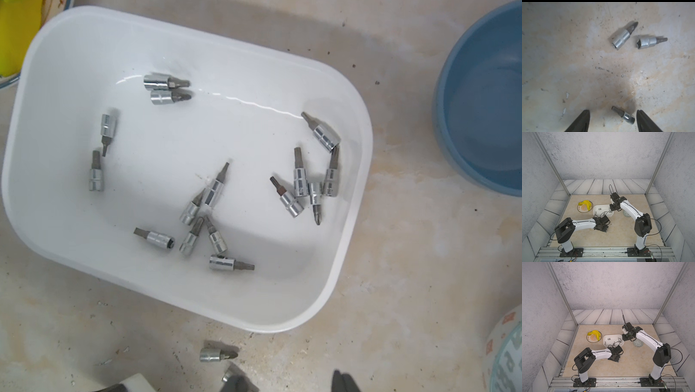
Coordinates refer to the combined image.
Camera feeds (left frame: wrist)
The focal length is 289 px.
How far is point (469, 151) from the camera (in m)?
0.22
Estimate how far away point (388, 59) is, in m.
0.23
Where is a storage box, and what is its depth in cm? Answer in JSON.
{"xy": [159, 150], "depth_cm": 25.8}
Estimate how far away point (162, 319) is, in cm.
26.6
